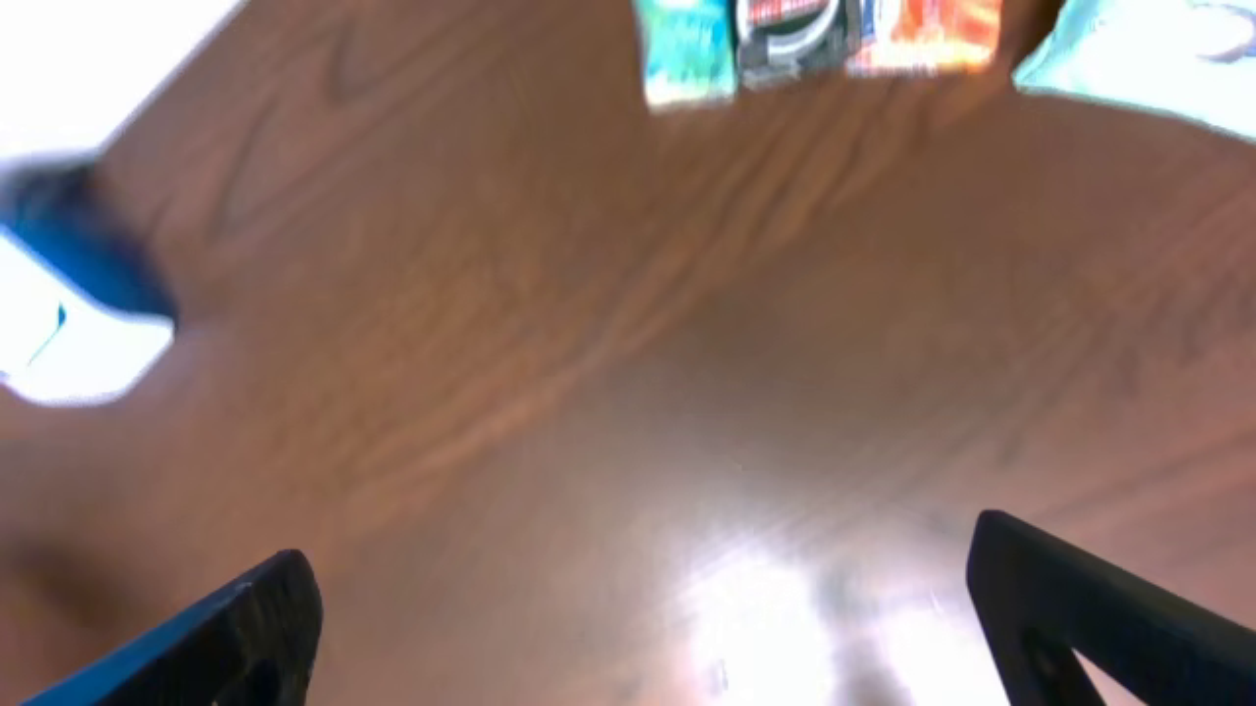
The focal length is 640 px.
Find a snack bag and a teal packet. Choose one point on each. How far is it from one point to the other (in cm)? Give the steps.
Snack bag: pixel (923, 36), depth ≈ 33.3 cm
Teal packet: pixel (703, 57), depth ≈ 35.2 cm
Gap in the image plane ≈ 11.4 cm
Depth gap = 35.2 − 33.3 = 1.9 cm
Distance = √(gap in the image plane² + depth gap²) = √(11.4² + 1.9²) = 11.6 cm
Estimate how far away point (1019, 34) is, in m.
0.343
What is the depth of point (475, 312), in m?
0.427
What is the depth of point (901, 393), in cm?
37.4
